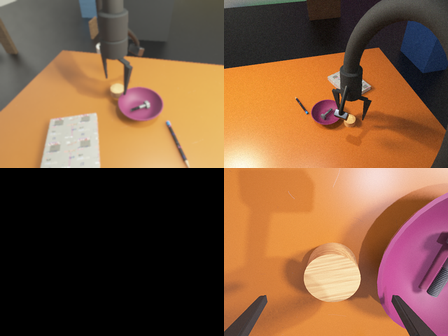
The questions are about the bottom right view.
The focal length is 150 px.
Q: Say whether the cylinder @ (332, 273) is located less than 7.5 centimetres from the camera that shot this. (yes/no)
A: No.
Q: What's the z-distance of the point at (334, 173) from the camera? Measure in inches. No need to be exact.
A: 5
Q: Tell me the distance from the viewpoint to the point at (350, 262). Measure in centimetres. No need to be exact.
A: 12
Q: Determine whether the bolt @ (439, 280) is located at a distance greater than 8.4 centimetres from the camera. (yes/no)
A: Yes.
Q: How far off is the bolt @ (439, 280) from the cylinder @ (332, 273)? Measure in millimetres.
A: 96
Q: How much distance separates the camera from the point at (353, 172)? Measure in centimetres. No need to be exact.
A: 11
